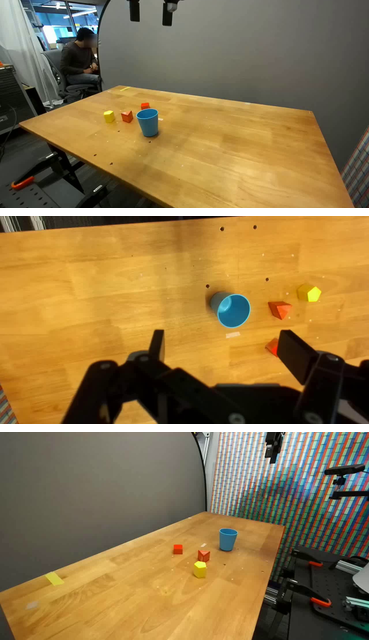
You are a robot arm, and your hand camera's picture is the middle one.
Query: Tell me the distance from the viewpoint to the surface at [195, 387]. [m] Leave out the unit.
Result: 0.086
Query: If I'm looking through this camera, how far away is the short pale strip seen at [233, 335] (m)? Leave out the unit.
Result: 0.566
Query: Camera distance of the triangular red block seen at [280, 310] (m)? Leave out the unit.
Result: 0.527
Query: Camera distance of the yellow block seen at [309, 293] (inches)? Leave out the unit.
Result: 21.0
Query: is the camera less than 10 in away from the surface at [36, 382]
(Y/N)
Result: N.
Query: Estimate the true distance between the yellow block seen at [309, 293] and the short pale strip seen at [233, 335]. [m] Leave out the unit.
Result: 0.216
